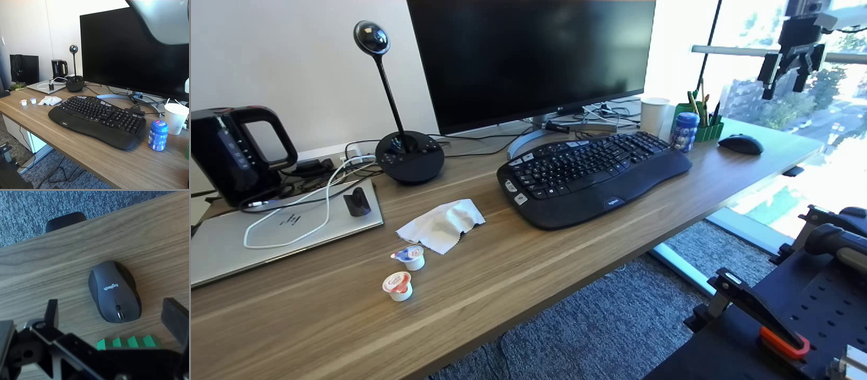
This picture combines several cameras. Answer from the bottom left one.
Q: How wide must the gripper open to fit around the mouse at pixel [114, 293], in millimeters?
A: The mouse at pixel [114, 293] is approximately 66 mm in width.
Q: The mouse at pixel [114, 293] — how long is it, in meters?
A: The physical length of the mouse at pixel [114, 293] comes to roughly 0.098 m.
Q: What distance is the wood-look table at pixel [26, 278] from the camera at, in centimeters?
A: The camera is separated from the wood-look table at pixel [26, 278] by 31.8 cm.
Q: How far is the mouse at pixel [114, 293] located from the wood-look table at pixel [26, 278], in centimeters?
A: Straight-line distance, the mouse at pixel [114, 293] to the wood-look table at pixel [26, 278]: 14.5 cm.
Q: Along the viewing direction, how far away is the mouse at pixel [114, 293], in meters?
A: In this image, the depth of the mouse at pixel [114, 293] is roughly 0.272 m.
